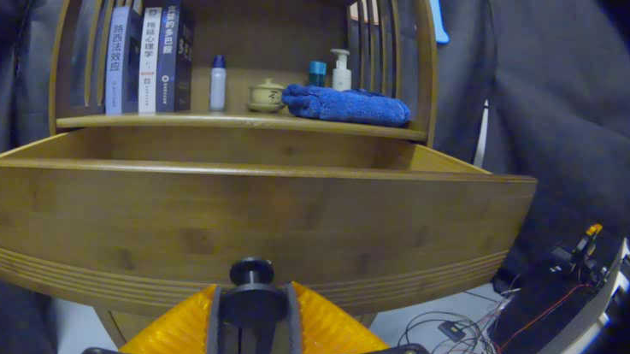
The folded blue towel at (347, 103) and the white pump bottle at (340, 71) are 0.274m apart.
Judging by eye, the folded blue towel at (347, 103) is 0.388m from the camera.
Comparing the white pump bottle at (340, 71) and the countertop at (179, 120), the smaller distance from the camera belongs to the countertop.
